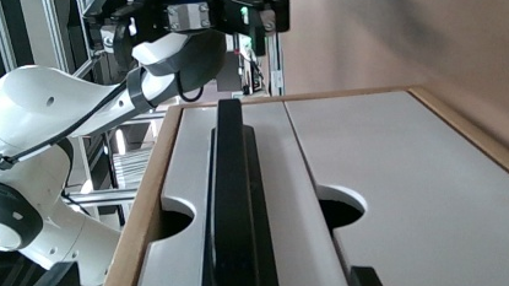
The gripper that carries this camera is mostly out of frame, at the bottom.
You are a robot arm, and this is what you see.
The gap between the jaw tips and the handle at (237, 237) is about 0.017 metres.
